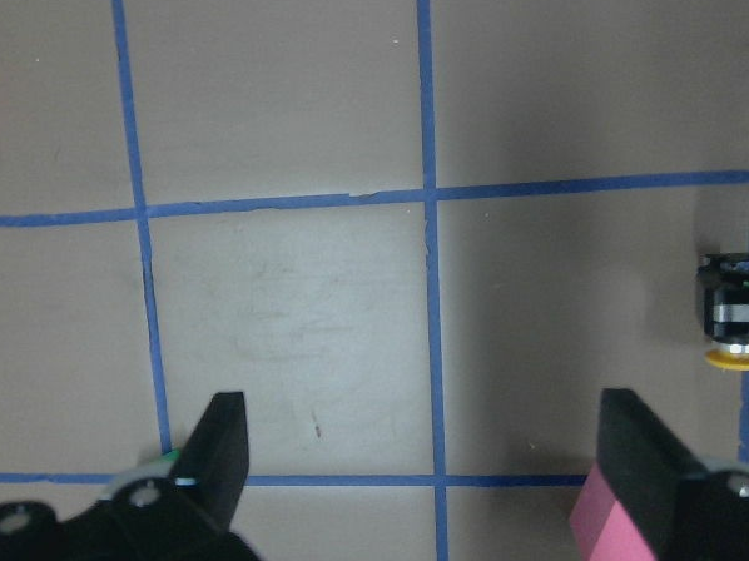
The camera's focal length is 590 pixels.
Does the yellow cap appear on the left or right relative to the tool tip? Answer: Easy: right.
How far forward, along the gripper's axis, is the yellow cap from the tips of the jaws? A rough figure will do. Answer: Something like 10 inches.
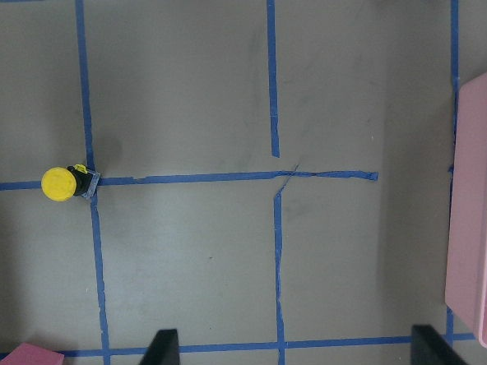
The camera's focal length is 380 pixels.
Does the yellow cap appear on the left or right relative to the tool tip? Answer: Easy: left.
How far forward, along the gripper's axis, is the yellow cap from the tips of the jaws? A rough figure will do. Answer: Something like 11 inches.
